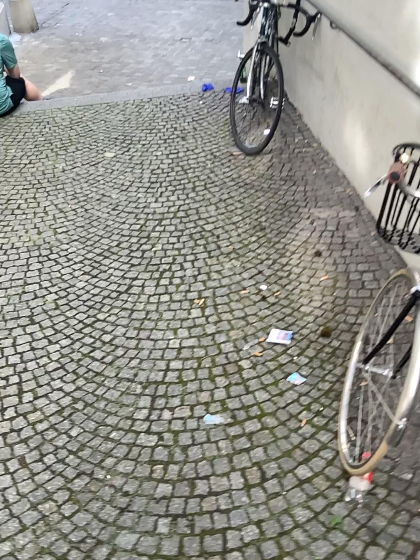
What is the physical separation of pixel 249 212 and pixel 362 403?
1844 mm

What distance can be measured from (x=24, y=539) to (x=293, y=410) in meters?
1.02

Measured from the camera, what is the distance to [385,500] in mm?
2158

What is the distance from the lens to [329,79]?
14.0ft

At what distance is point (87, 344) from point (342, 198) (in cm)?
174

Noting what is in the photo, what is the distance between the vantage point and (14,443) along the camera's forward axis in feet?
8.34

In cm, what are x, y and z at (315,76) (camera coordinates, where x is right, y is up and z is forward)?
(69, 132, 458)

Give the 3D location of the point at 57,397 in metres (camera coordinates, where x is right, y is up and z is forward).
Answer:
(-0.60, -0.46, 2.75)

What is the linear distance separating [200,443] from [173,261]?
1.30 metres

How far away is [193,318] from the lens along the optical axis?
3.14 metres

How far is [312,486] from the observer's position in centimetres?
225

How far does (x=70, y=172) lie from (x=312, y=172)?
1.58 metres

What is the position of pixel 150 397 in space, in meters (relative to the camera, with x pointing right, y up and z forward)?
(-0.23, -0.46, 2.71)

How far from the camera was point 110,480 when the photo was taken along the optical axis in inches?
93.2

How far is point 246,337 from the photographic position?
2970 millimetres

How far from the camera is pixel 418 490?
2166 millimetres

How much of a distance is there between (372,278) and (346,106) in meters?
1.27

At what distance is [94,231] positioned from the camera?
392cm
